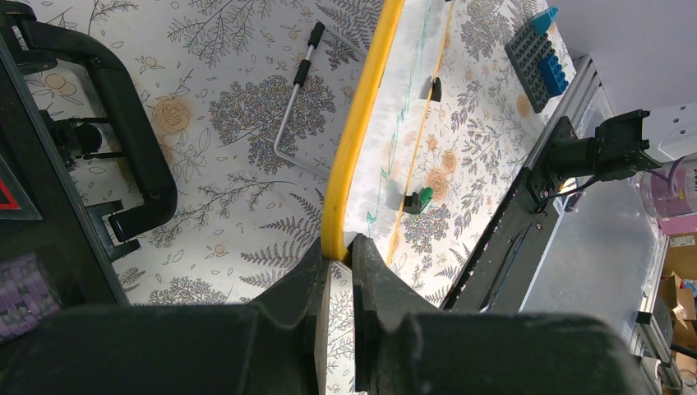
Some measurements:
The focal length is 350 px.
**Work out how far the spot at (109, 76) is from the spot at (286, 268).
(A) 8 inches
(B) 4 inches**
(A) 8 inches

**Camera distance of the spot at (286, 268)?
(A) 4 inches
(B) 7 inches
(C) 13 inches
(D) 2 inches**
(C) 13 inches

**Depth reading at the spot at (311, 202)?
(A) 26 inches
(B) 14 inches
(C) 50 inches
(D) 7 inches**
(B) 14 inches

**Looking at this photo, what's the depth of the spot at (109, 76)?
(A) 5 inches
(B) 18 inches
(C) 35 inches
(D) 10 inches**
(D) 10 inches

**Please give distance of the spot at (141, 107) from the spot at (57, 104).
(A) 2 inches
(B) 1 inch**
(A) 2 inches

